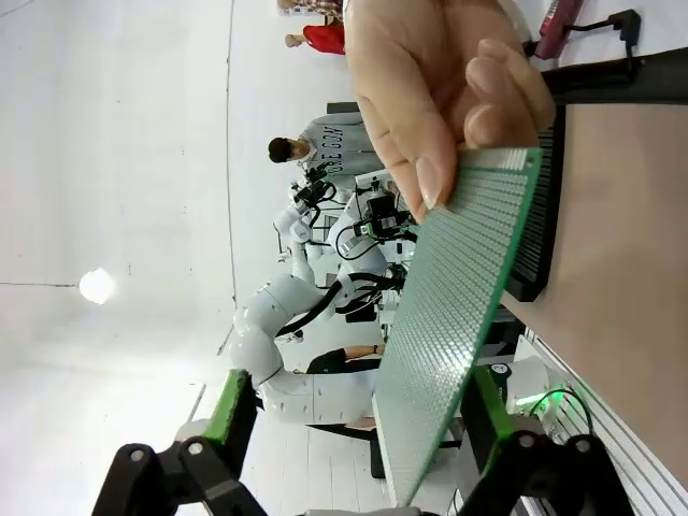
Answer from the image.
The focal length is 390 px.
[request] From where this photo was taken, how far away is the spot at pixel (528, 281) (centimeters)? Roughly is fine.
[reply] 61
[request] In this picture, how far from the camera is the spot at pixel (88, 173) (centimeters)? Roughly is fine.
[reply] 468
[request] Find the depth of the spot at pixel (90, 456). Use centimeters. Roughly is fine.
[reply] 270
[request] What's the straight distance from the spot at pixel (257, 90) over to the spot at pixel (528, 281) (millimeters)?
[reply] 4977
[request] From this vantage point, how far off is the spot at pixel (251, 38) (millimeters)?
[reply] 4412
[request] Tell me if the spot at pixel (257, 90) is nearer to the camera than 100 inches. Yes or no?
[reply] no
